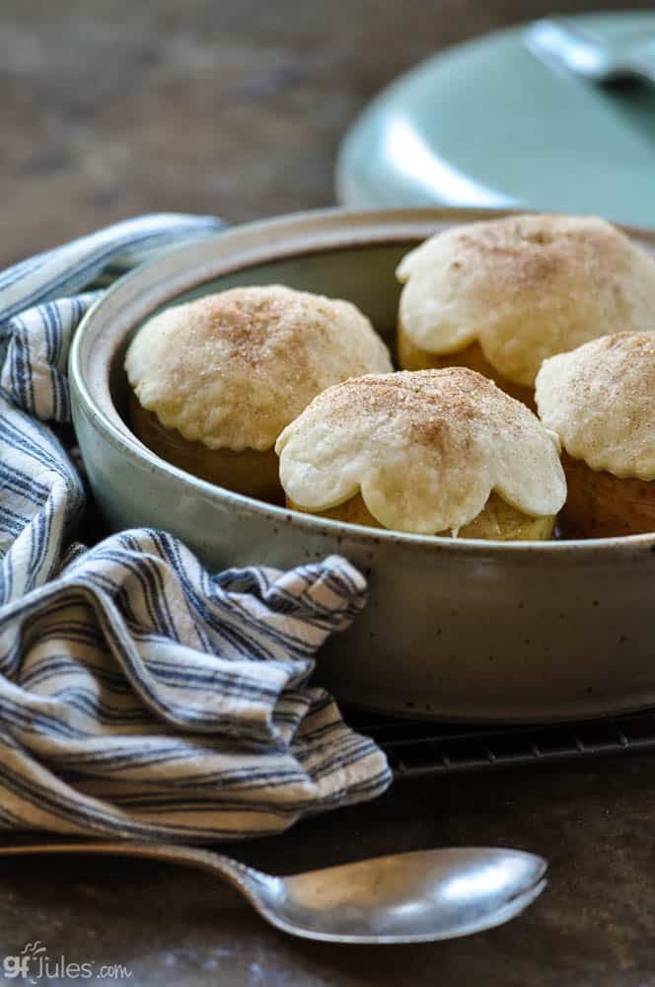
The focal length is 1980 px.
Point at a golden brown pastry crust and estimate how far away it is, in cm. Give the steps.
Pixel: (420, 450)
Edges: (276, 444), (558, 456)
Apparent span = sqrt((558 - 276)^2 + (456 - 444)^2) = 282 px
Real span: about 8.5 cm
Depth = focal length * real span / apparent span = 1980 * 8.5 / 282 = 59.7 cm
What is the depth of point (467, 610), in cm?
56.8
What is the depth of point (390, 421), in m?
0.59
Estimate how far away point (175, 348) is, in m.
0.66
